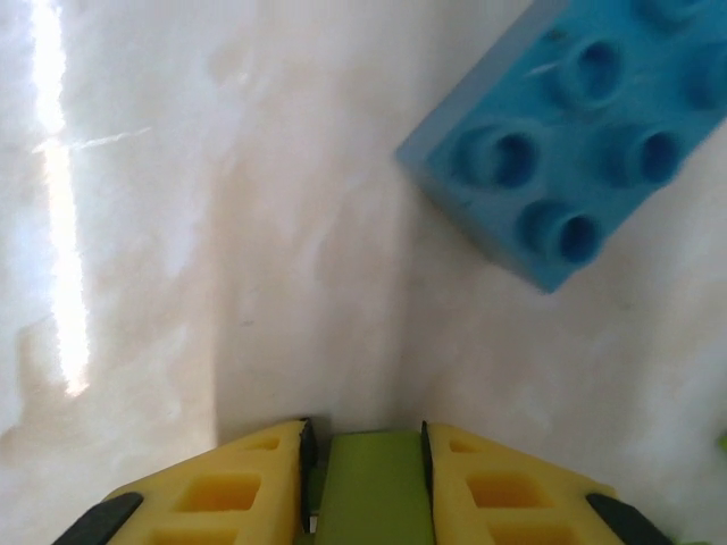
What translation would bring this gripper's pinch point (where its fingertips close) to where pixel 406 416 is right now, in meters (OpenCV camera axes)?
(0.009, -0.005, 0.004)

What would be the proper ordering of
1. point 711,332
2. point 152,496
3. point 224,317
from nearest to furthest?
point 152,496, point 224,317, point 711,332

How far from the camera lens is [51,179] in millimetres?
71

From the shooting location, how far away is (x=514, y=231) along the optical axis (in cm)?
6.9

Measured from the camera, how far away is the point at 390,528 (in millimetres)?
70

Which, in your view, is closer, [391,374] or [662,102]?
[662,102]

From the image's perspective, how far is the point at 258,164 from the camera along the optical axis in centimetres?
7.6

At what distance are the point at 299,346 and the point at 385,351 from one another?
0.058ft

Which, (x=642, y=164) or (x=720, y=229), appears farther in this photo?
(x=720, y=229)

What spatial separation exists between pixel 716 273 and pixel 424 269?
0.230 feet

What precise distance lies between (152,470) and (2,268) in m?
0.047

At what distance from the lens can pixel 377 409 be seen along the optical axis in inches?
3.74

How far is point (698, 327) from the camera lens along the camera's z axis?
0.344 feet

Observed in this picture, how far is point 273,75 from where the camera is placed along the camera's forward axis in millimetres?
73

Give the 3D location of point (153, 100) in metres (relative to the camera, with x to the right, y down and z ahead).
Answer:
(-0.033, -0.028, 0.070)

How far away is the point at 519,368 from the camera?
0.324ft

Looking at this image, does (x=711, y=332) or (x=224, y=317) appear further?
(x=711, y=332)

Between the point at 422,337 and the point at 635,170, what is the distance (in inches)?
1.88

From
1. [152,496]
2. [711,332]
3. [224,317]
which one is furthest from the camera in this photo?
[711,332]

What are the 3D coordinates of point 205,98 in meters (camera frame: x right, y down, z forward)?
(-0.026, -0.029, 0.072)

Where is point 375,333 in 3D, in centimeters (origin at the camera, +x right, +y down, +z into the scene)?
(0.2, 1.1, 9.0)

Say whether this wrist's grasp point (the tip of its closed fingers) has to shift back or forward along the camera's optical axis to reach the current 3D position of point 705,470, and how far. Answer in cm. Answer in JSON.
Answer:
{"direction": "forward", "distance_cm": 2.7}

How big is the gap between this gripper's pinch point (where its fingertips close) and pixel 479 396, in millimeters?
27

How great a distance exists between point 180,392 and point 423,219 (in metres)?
0.057

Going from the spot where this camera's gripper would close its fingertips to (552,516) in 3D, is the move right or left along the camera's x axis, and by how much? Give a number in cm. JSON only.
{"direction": "right", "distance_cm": 2.4}

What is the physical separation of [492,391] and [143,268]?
75mm

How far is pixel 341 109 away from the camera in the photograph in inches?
2.99
